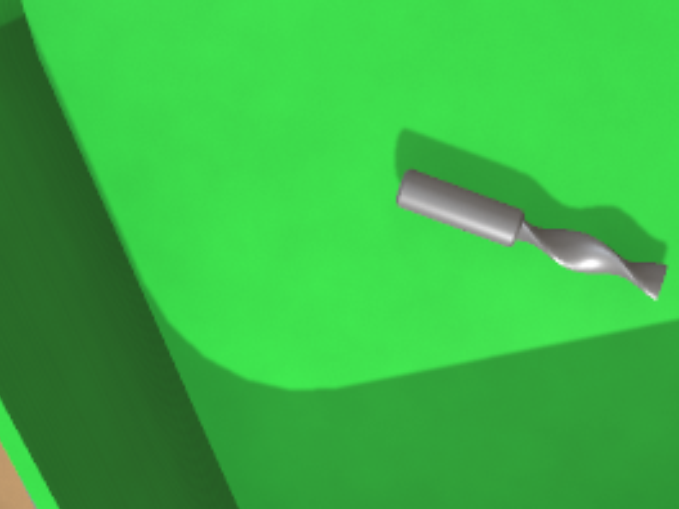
depth reading for the bin at x=654, y=50: 26 cm
pixel x=50, y=284 depth value: 28 cm
pixel x=343, y=186 camera depth: 30 cm
